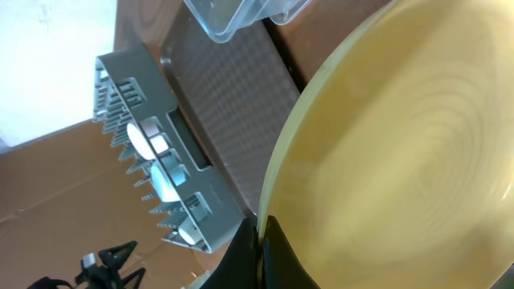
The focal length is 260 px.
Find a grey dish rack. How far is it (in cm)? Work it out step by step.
Position in the image: (134, 96)
Edge pixels: (103, 55), (216, 248)
Span in pixels = √((216 - 103)² + (248 - 55)²) = 224 px
True span ≈ 46.7 cm
Depth = focal length × true span / span in pixels = 260 × 46.7 / 224 = 54.2 cm
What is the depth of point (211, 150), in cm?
56.0
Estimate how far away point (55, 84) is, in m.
0.737
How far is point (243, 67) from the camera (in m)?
0.375
